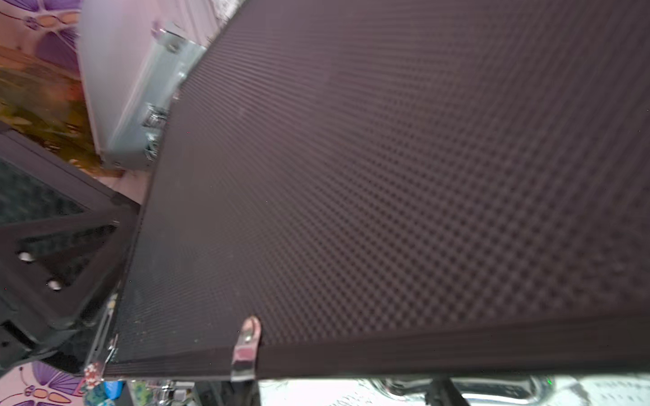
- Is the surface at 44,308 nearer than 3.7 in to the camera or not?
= No
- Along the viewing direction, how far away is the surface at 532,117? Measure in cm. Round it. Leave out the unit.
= 6
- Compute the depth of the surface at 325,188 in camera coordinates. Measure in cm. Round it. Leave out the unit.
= 10
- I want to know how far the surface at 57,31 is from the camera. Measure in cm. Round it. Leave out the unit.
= 49
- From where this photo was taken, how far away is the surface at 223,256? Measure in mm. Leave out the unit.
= 136
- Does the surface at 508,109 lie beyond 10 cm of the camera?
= No
